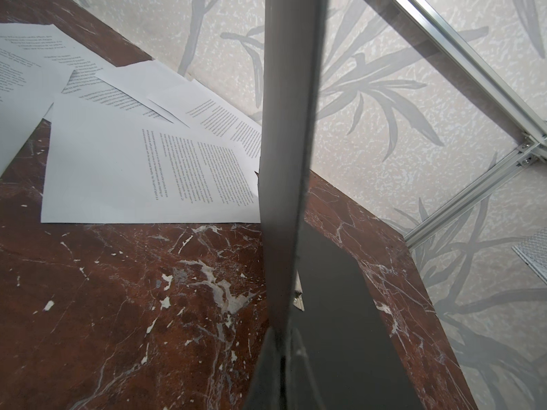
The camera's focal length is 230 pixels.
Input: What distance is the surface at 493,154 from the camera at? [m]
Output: In this image, the depth of the surface at 493,154 is roughly 0.584 m.
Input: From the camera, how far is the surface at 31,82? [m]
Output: The range from the camera to the surface at 31,82 is 0.314 m.
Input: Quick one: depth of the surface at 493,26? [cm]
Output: The camera sees the surface at 493,26 at a depth of 46.6 cm.
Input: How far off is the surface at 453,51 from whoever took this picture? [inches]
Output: Measured from the camera, the surface at 453,51 is 18.5 in away.
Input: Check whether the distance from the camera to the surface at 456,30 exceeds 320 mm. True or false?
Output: True
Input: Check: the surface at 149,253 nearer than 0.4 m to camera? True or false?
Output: True
